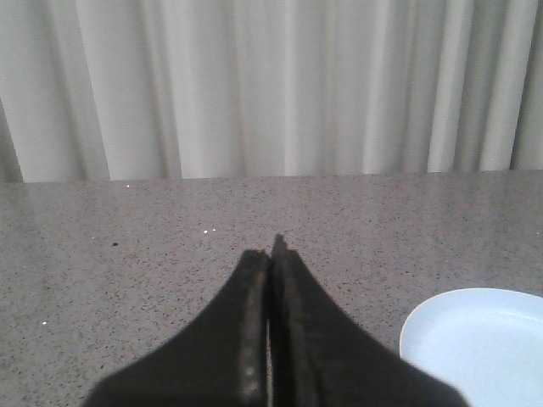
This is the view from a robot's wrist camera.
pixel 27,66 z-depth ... 26.4 inches
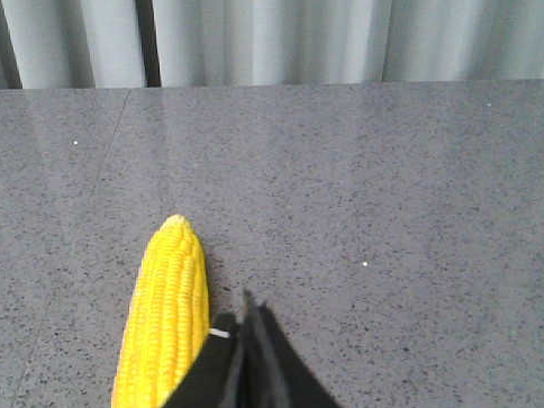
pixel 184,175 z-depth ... 20.3 inches
